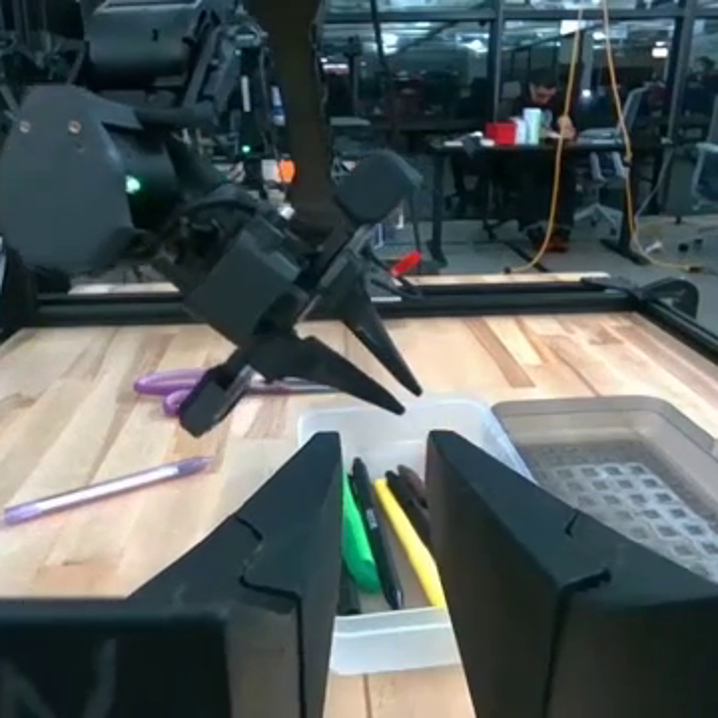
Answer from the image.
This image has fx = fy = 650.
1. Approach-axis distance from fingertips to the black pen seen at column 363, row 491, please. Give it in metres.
Around 0.253 m forward.
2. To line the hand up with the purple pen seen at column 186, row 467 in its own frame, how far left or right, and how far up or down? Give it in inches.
It's 4.8 in to the left and 7.2 in down.
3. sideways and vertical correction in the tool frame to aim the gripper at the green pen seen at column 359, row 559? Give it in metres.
The sideways and vertical offset from the gripper's axis to the green pen seen at column 359, row 559 is 0.001 m to the left and 0.166 m down.
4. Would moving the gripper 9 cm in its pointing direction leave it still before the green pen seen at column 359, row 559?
Yes
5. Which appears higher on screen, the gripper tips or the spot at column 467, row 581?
In the image, the gripper tips appear higher than the spot at column 467, row 581.
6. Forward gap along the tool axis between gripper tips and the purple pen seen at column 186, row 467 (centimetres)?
31.6 cm in the pointing direction.
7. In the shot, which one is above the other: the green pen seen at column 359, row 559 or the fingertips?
In the shot, the fingertips are above the green pen seen at column 359, row 559.
